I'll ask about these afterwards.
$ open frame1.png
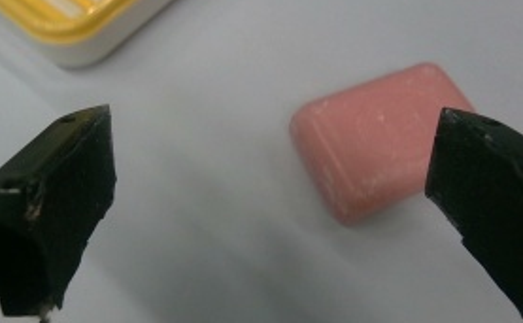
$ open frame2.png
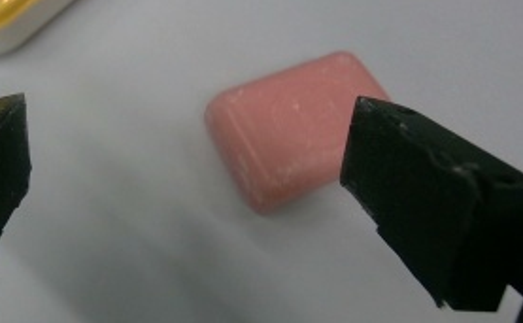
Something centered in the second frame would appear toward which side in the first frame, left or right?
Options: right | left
right
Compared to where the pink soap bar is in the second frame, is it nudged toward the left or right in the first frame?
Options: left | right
right
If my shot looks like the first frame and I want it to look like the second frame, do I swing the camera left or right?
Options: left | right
right
